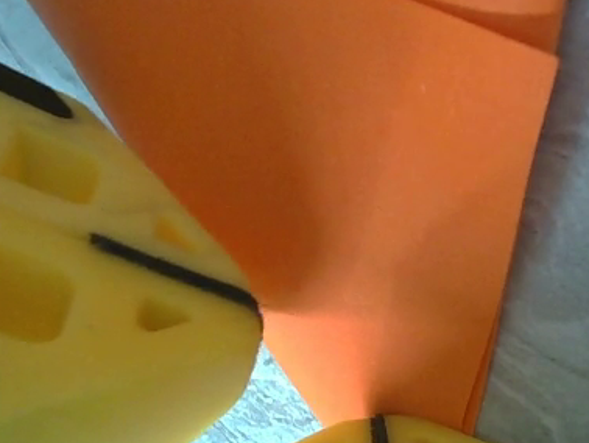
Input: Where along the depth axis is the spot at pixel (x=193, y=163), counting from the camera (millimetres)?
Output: 87
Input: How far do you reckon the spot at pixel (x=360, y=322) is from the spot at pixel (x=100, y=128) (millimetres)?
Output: 43
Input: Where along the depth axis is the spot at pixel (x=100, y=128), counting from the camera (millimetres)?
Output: 84
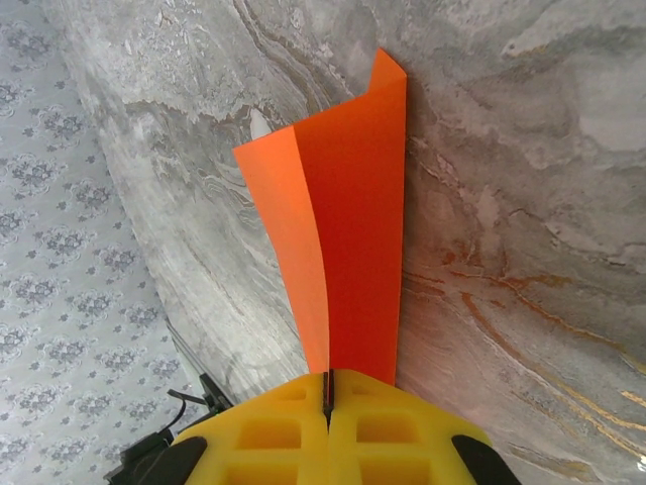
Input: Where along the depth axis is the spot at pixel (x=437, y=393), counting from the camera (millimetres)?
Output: 134
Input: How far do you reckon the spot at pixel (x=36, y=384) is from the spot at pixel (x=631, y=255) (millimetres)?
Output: 813
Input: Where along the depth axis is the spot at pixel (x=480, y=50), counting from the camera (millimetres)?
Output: 78
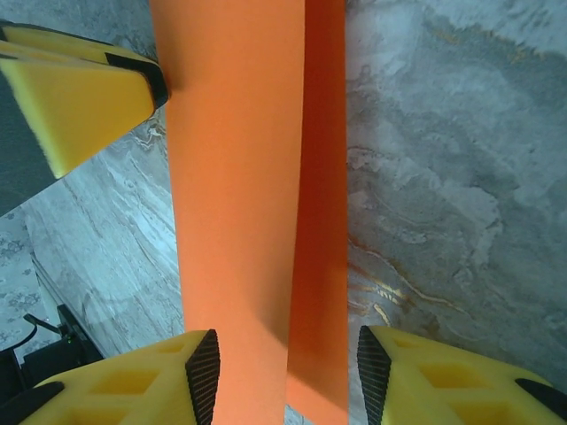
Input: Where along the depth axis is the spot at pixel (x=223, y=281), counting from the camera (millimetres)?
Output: 151
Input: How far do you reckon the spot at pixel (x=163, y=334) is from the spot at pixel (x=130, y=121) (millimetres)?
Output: 166
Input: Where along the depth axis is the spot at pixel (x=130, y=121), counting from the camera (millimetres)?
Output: 119
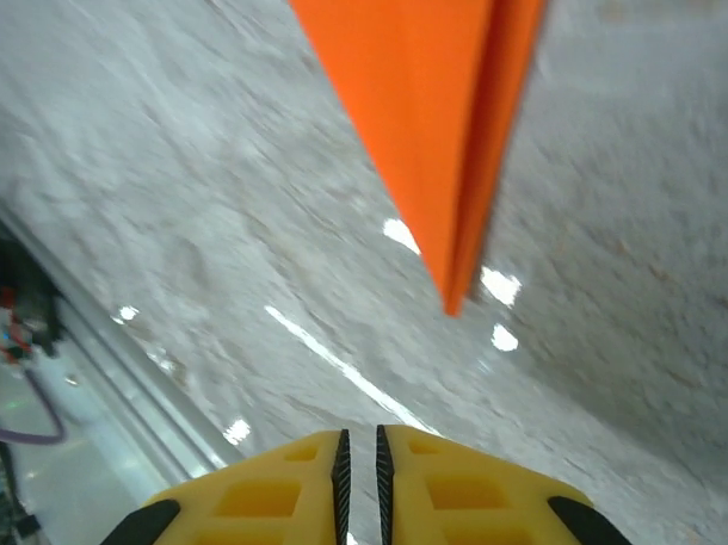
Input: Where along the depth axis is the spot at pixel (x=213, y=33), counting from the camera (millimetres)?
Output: 149
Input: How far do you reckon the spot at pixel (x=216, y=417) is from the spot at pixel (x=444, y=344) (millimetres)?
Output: 141
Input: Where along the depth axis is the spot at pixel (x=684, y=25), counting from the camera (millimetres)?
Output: 75
